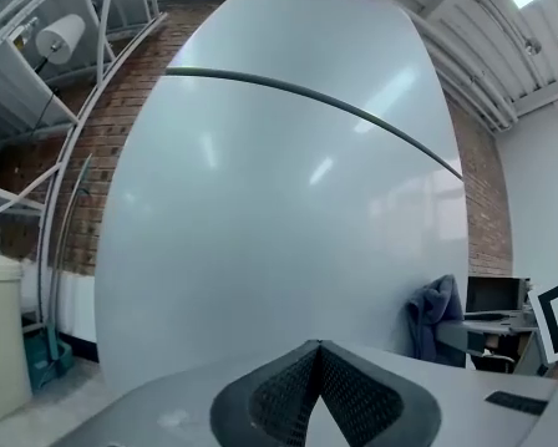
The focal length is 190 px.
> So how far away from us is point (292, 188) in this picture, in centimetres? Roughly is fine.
18 centimetres, roughly.
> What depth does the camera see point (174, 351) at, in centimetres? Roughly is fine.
It's roughly 14 centimetres from the lens.
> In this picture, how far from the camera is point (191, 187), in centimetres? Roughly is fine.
Its depth is about 17 centimetres.
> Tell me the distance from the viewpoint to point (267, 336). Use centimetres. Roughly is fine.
Close to 15 centimetres.
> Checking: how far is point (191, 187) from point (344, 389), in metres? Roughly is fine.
Straight line: 0.18 metres.
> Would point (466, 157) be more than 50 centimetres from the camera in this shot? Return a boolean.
True
